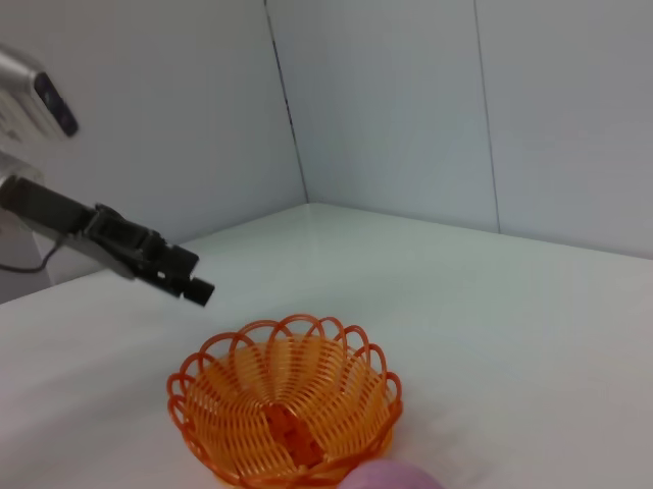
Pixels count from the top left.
**Does the surface at column 572, row 46 sit beyond the 200 millimeters mark from the camera? Yes or no?**
Yes

**Looking at this photo, is the surface at column 482, row 100 or the surface at column 496, row 364 farther from where the picture was taken?**
The surface at column 482, row 100

**Depth reading at the surface at column 362, row 62?**
734 millimeters

**In this picture, how far from the camera is the surface at column 151, row 95?**
821 millimeters

**Check which of the surface at column 128, row 72 and the surface at column 321, row 423 is farther from the camera.**
The surface at column 128, row 72

**Measure the surface at column 362, row 62 to the surface at column 128, row 72, straight line.**
306 millimeters

